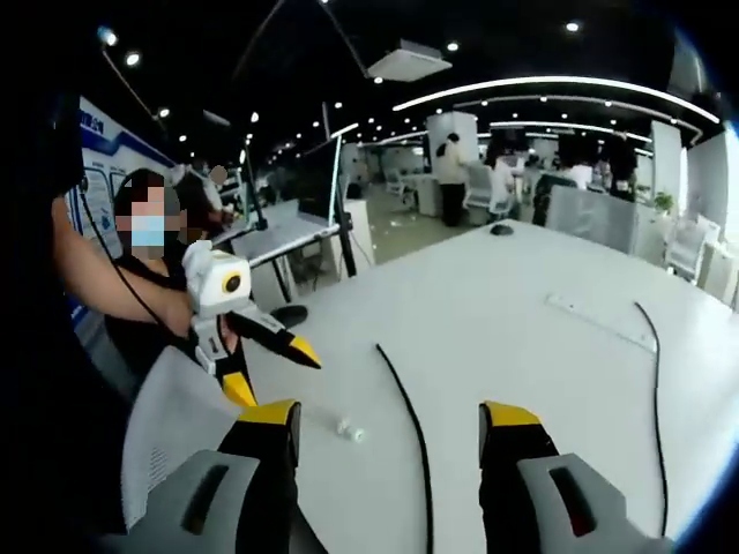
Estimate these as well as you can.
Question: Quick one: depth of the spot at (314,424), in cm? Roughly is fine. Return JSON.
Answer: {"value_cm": 29}

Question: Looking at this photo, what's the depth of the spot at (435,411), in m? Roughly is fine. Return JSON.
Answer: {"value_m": 0.29}

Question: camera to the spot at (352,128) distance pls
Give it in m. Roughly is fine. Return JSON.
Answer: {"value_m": 4.41}

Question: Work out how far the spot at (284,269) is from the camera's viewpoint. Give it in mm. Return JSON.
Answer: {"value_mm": 1733}

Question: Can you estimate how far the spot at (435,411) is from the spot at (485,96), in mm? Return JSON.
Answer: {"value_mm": 5412}

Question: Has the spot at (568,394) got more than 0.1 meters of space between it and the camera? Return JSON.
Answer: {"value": true}

